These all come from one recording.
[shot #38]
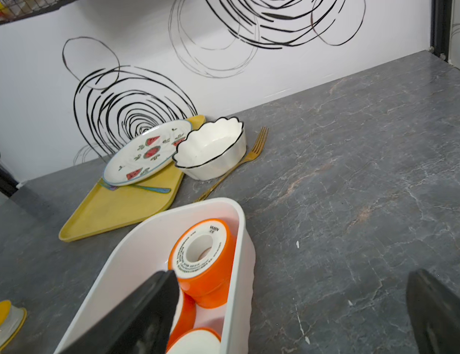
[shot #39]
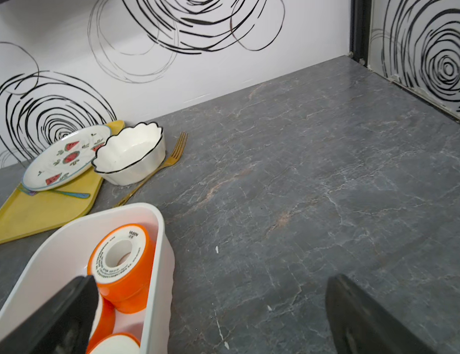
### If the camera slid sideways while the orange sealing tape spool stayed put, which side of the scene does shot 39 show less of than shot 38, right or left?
left

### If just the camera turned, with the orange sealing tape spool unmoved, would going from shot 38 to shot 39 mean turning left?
no

